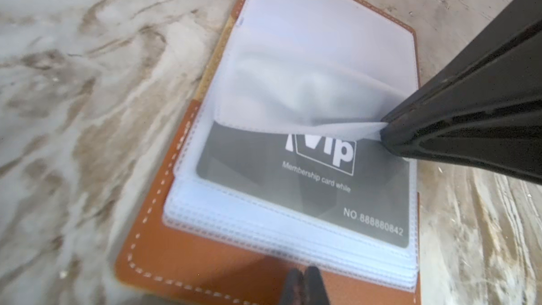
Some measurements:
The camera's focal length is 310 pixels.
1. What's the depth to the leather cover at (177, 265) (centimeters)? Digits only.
9.1
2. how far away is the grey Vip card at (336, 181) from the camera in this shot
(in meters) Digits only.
0.119
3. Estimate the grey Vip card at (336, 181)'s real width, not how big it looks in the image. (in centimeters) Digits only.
3.0
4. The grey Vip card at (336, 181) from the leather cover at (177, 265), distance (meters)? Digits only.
0.061
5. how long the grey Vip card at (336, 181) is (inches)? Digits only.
3.4
